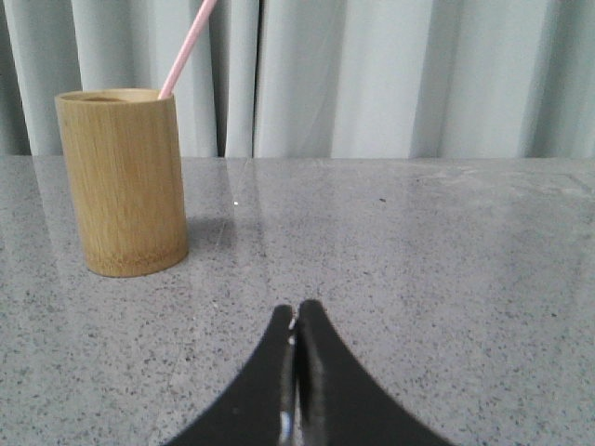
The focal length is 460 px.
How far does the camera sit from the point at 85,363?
253mm

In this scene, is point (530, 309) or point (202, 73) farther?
point (202, 73)

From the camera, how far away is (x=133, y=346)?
0.27 m

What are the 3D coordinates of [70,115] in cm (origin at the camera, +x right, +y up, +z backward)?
(-14.5, 6.3, -29.9)

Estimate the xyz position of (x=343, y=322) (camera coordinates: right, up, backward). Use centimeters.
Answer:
(3.1, -7.0, -29.1)

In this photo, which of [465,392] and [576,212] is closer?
[465,392]

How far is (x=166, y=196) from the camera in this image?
335mm

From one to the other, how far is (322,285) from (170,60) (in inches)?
17.59

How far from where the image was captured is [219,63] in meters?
0.66

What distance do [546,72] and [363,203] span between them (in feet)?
1.21

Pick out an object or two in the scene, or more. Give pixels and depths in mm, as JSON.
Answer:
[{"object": "bamboo cylinder", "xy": [122, 180], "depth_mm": 313}, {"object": "chopstick", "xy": [188, 43], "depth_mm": 332}]

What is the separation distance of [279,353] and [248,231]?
1.116 feet

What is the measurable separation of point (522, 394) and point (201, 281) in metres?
0.22

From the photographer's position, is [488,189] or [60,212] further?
[488,189]

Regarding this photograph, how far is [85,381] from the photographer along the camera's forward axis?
24.0cm

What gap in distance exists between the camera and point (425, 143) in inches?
27.48

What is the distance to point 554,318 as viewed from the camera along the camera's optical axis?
29.9 centimetres

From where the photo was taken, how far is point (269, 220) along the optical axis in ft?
1.48
